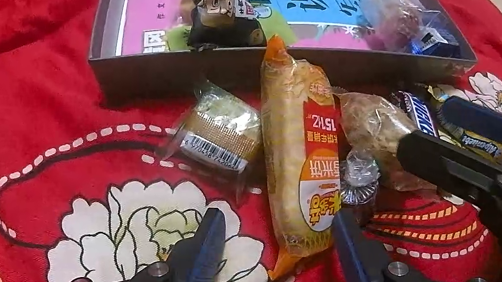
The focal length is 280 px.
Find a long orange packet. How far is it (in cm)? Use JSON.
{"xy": [301, 160], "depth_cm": 10.8}
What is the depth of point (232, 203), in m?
0.131
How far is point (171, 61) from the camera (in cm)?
12.4
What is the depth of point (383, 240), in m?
0.142
